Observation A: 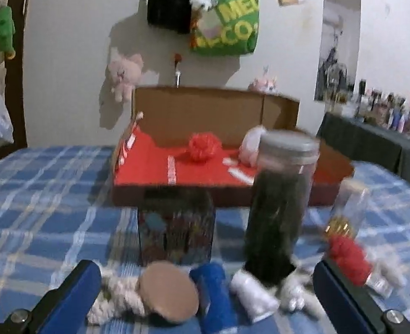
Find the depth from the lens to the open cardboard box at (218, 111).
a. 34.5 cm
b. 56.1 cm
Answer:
b
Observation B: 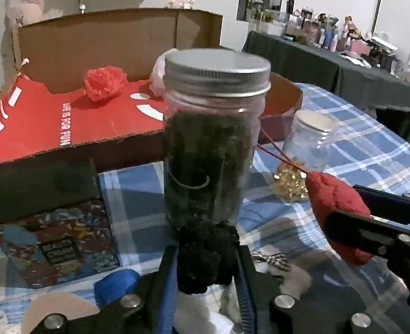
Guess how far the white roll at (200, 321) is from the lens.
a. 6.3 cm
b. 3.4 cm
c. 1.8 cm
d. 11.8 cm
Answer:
d
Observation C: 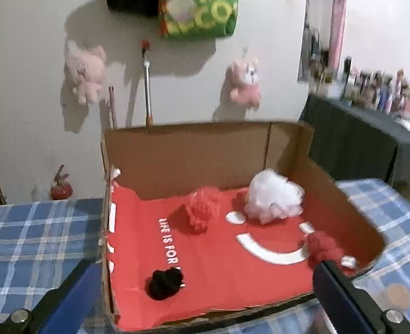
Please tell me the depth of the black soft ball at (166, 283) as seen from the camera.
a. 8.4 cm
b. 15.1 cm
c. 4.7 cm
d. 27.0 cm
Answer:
d
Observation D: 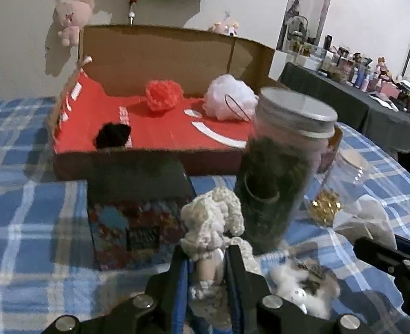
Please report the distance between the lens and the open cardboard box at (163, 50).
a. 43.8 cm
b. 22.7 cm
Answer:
a
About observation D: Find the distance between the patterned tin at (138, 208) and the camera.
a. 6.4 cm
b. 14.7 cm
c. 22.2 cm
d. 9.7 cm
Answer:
b
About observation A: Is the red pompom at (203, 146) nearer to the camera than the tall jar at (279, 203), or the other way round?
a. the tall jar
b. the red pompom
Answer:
a
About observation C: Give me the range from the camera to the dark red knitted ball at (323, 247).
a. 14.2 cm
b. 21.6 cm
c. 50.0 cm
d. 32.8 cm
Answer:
d
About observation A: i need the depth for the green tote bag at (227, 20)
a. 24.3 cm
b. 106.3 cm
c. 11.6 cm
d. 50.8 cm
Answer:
b
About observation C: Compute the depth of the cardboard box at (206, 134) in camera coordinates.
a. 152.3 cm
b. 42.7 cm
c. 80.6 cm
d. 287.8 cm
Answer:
b
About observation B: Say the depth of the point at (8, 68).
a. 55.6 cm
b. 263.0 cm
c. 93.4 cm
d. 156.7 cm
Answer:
c
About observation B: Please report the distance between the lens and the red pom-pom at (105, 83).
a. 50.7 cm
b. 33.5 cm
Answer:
b
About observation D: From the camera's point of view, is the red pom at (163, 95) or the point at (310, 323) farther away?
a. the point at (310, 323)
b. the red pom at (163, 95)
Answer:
b
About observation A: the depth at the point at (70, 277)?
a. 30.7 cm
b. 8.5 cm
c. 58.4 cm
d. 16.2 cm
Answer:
b
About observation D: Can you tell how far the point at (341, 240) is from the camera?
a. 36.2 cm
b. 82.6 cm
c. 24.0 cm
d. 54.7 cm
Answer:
c
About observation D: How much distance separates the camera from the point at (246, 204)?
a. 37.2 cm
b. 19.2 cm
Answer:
b
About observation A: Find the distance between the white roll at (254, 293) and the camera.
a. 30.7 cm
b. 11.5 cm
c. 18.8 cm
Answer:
c
